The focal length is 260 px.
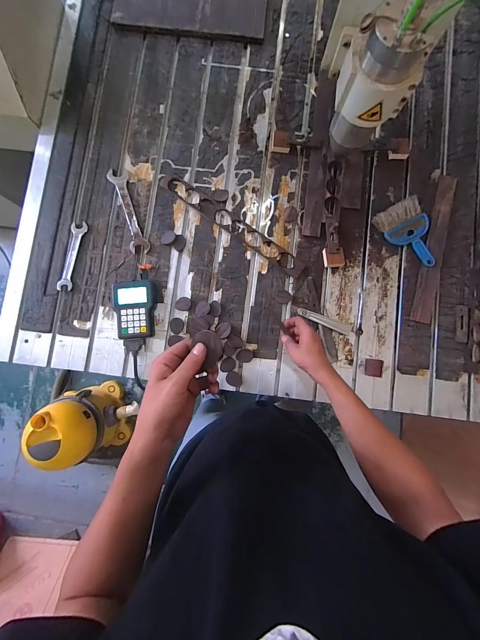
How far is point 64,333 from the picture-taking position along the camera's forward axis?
0.711 metres

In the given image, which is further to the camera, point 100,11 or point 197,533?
point 100,11

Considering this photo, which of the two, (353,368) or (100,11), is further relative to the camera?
(100,11)

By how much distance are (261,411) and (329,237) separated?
507 mm

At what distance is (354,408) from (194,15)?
113.9 centimetres

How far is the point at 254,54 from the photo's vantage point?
777 millimetres

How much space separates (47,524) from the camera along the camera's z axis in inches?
54.10

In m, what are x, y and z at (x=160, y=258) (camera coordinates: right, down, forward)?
(-0.217, -0.167, 0.721)

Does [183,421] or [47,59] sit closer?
[183,421]

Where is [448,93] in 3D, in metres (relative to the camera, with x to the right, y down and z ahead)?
(0.609, -0.662, 0.772)

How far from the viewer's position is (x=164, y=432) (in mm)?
292

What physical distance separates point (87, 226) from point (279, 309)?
57.5 centimetres

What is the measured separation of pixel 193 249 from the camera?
0.725 m

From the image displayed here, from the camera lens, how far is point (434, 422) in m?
1.136

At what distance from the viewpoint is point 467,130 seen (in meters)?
0.746

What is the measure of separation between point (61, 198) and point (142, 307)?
39.8 centimetres

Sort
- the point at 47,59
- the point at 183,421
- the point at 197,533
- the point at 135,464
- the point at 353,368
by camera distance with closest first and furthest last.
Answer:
1. the point at 197,533
2. the point at 135,464
3. the point at 183,421
4. the point at 353,368
5. the point at 47,59

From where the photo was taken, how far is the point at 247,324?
2.314 feet

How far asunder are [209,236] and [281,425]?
517 millimetres

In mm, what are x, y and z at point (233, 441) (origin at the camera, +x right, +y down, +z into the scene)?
(-10, 176, 383)

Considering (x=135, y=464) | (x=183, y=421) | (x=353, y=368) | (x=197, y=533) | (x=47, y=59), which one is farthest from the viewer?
(x=47, y=59)

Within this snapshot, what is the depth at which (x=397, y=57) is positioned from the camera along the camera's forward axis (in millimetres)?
444

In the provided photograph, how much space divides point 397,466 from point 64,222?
927mm
